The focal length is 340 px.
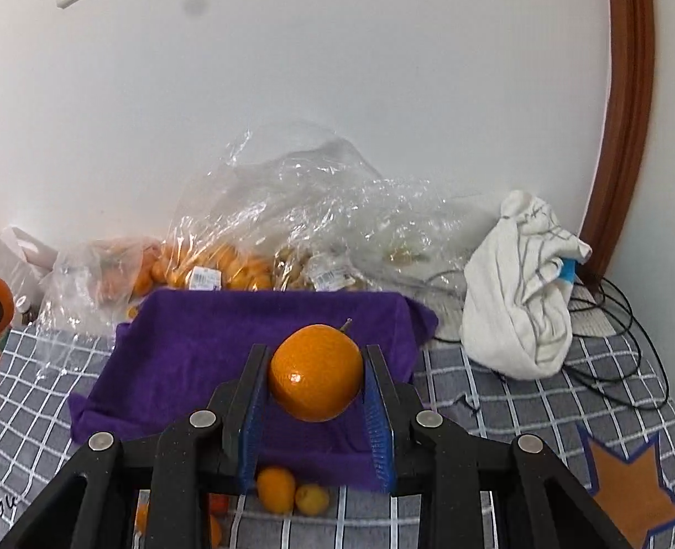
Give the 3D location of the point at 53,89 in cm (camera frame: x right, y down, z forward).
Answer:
(-46.8, -30.9, 35.5)

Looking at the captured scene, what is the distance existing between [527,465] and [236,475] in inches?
2.49

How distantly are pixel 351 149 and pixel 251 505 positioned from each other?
43.0 cm

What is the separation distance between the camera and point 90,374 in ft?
1.097

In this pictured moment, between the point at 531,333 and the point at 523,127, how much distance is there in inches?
11.83

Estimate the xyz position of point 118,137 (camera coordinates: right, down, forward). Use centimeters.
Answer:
(-34.0, -21.5, 42.1)

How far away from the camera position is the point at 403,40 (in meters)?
0.349

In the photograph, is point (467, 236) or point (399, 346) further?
point (467, 236)

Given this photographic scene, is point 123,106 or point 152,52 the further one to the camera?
point 123,106

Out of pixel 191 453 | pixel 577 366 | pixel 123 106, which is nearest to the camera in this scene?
pixel 191 453

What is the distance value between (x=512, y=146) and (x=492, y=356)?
306mm

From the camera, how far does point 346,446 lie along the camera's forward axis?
0.898ft

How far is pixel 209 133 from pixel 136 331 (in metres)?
0.287

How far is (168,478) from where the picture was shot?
52mm

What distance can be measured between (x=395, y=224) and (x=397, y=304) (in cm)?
12.5

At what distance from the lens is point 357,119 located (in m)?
0.418

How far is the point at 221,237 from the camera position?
0.475 metres

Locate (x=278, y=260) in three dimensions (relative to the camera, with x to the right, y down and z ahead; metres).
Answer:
(-0.083, -0.020, 0.474)

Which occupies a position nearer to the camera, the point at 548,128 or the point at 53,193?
the point at 548,128

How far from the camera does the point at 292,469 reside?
0.245 metres

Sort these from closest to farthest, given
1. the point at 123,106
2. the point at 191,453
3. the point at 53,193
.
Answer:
the point at 191,453
the point at 123,106
the point at 53,193

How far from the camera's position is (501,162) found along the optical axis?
0.443 m

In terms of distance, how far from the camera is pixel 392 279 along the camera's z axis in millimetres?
445
